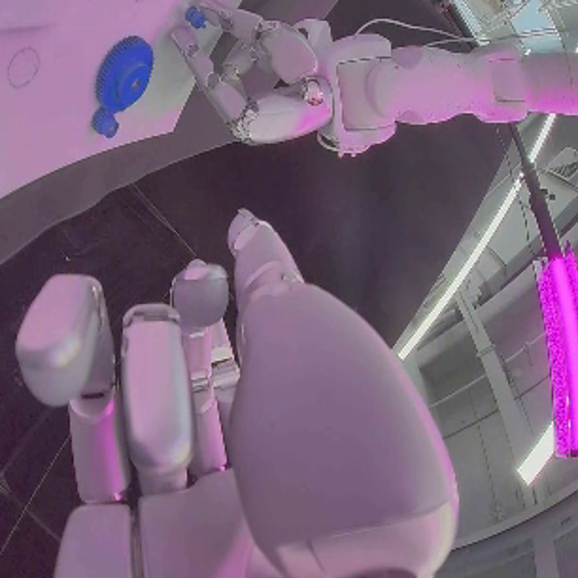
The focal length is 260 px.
Input: Say the depth of the point at [61, 458].
1) 0.306 meters
2) 0.432 meters
Output: 2) 0.432 meters
Input: Estimate the camera's range to the point at [458, 348].
1) 3.252 meters
2) 4.638 meters
3) 2.279 meters
Output: 3) 2.279 meters
Input: Is the point at [95, 118] nearer than 0.44 meters to the camera or not?
1) No
2) Yes
Output: 2) Yes
Input: What distance separates the point at [167, 55] from the camera?
1) 0.393 meters
2) 0.716 meters
3) 1.303 meters
4) 0.216 meters
Output: 4) 0.216 meters
